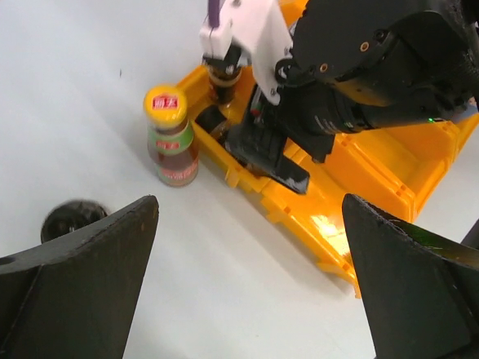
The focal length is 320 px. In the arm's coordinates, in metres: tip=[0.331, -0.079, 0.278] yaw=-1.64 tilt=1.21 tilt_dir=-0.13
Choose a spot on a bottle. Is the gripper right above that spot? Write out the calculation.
Bottle: at (173, 148)
Going straight down, the gripper lands at: (220, 246)
Offset right in the image ≈ -0.051 m
Offset up in the image ≈ 0.078 m
Image right, in the arm's axes = (cos(yaw), sin(yaw)) = (cos(-1.64), sin(-1.64)) = (-0.069, -0.998)
Image up, in the arm's axes = (-sin(yaw), cos(yaw)) = (0.998, -0.069)
Move = offset right * image right + offset up * image up = -0.051 * (-0.069, -0.998) + 0.078 * (0.998, -0.069) = (0.081, 0.046) m
Target = tip + move = (0.331, -0.079) + (0.081, 0.046) = (0.412, -0.033) m
Distance to move = sqrt(0.081^2 + 0.046^2) = 0.093 m
Lined up (within 0.02 m)? 0.093 >= 0.02, so no
